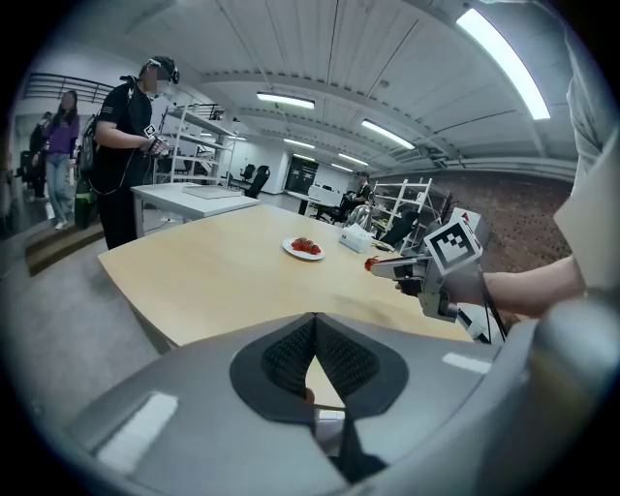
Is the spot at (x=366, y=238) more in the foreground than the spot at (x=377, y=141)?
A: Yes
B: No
A
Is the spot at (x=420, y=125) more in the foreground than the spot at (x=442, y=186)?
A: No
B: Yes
B
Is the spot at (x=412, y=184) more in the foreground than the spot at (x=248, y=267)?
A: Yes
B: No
B
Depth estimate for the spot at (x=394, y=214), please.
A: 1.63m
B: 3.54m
B
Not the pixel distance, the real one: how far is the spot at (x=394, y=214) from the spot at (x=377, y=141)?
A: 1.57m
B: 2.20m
B
